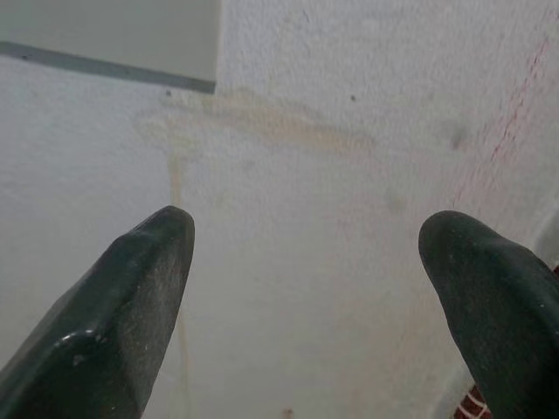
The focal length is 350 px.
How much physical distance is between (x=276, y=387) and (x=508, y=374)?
0.384m

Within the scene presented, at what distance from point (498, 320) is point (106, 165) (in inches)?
12.06

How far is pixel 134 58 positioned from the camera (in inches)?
10.03

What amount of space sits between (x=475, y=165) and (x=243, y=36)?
0.190 m

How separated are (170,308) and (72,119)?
0.266 metres

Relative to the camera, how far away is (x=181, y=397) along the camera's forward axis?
440 millimetres

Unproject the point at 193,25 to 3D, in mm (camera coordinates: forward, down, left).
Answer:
(239, -122, 59)

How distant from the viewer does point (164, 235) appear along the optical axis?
0.081 metres

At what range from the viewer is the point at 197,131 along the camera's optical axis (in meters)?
0.275

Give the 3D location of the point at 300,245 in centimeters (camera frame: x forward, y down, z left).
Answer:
(31.2, 3.5, -1.9)

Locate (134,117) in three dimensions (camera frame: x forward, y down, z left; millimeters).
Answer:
(277, -69, 114)

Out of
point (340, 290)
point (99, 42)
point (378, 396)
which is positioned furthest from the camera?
point (378, 396)

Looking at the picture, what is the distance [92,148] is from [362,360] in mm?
328

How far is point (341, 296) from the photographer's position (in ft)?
1.087

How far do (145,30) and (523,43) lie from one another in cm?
24.7

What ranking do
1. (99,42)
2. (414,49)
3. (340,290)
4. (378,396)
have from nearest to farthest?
(414,49) < (99,42) < (340,290) < (378,396)

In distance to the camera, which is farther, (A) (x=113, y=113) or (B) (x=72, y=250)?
(B) (x=72, y=250)

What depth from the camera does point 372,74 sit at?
0.240 meters

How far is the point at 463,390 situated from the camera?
14.27 inches

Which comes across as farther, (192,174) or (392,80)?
(192,174)

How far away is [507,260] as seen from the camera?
70mm

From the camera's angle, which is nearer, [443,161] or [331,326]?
[443,161]

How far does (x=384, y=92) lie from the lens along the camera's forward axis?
0.801ft
